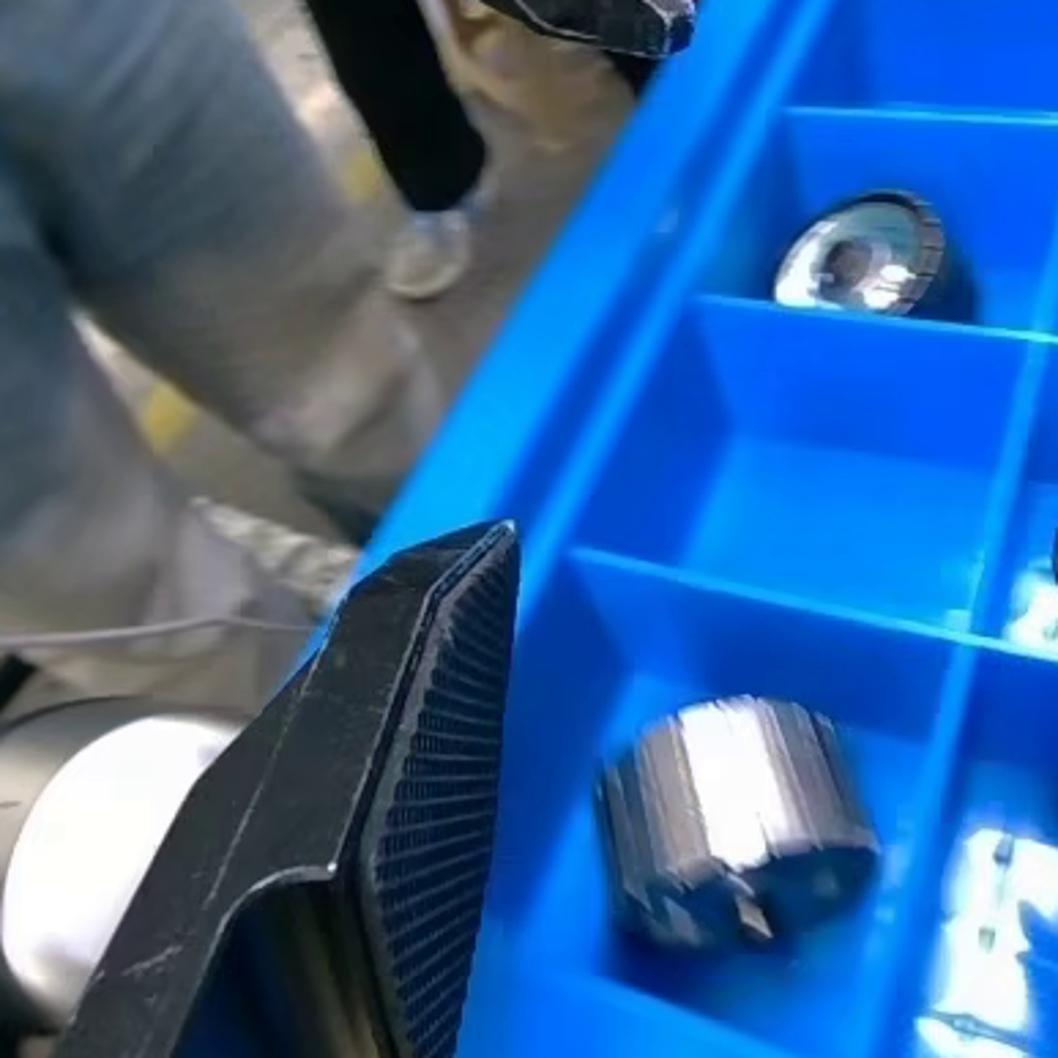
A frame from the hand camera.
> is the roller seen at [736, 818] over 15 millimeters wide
Yes
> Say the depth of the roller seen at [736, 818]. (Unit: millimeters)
134 millimeters
